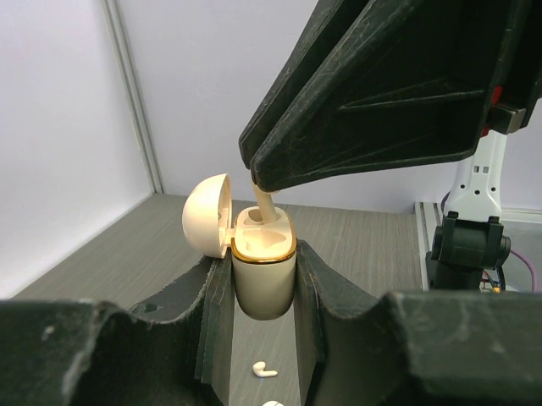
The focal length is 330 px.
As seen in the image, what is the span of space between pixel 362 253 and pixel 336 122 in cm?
55.8

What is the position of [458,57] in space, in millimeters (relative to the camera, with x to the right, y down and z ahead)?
(61, -48, 108)

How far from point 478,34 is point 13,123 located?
76.1 centimetres

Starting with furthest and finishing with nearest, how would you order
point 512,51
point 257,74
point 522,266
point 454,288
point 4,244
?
point 257,74 → point 4,244 → point 522,266 → point 454,288 → point 512,51

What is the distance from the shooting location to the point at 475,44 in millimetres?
102

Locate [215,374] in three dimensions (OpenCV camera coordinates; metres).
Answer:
(-0.014, 0.041, 0.081)

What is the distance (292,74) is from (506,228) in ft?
2.40

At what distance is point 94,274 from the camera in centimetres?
64.3

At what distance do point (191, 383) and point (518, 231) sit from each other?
0.78 meters

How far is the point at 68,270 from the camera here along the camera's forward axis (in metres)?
0.66

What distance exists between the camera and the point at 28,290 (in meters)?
0.61

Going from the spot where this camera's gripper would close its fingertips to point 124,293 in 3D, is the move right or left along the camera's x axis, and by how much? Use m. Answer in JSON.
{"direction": "left", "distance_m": 0.256}

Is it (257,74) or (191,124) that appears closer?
(257,74)

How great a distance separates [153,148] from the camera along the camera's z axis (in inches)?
37.35

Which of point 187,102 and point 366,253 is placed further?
point 187,102

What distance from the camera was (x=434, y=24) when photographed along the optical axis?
101mm

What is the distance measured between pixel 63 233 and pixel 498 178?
82.3cm

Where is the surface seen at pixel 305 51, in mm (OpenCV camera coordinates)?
(12, -55, 117)

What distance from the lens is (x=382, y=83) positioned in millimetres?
108

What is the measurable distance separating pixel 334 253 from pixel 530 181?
0.45 metres

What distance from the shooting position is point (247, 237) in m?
0.12

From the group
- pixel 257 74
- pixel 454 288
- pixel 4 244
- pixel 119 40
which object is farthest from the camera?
pixel 119 40

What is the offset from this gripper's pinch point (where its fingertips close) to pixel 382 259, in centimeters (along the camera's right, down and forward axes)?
(20.8, 8.3, 46.5)

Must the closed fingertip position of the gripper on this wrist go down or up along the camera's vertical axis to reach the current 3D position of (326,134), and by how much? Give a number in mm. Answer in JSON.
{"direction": "up", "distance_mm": 42}

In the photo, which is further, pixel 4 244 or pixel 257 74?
pixel 257 74

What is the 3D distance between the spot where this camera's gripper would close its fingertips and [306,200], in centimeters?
73.4

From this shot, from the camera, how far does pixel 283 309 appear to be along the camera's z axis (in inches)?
4.61
